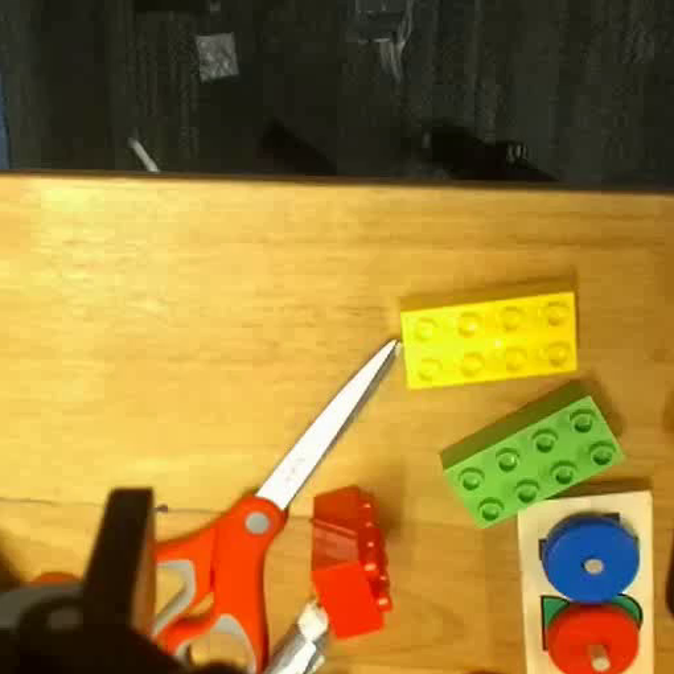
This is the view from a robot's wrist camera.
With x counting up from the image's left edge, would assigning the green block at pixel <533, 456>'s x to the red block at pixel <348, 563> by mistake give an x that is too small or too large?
too large
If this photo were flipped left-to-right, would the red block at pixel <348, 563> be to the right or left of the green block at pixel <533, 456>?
right
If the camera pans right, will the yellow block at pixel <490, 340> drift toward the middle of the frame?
yes
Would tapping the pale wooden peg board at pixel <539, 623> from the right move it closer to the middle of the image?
yes
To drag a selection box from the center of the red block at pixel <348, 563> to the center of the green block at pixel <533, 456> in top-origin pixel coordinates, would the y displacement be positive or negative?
negative
